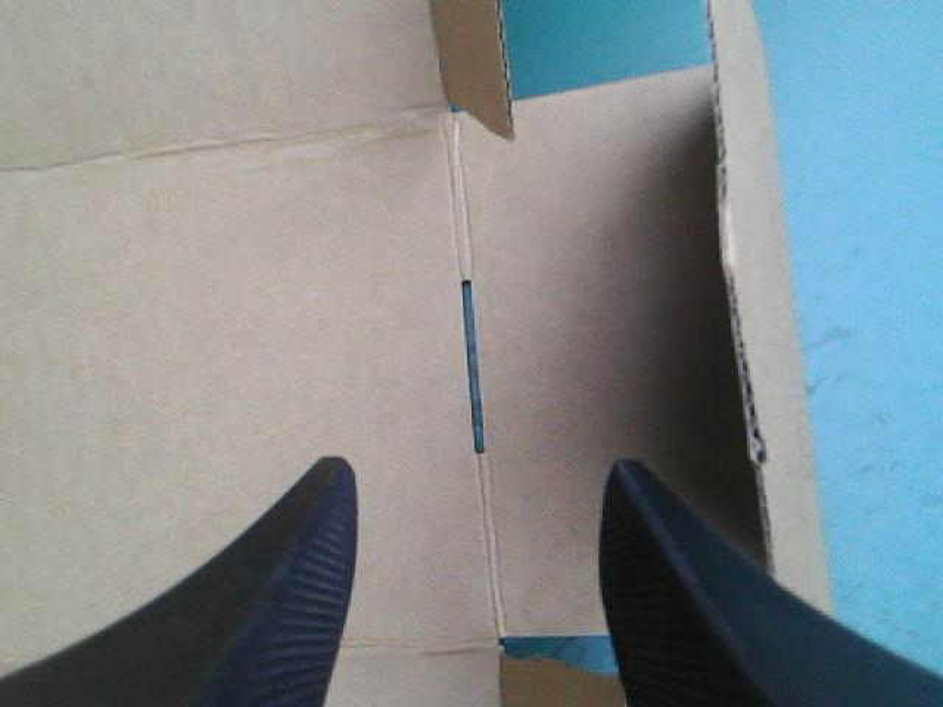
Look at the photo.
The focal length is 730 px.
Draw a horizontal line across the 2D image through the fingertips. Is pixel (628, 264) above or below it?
Above.

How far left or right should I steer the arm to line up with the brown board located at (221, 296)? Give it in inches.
3.7 in left.

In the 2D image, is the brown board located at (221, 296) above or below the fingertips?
Above.

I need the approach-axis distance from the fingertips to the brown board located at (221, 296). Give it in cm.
15.1 cm.

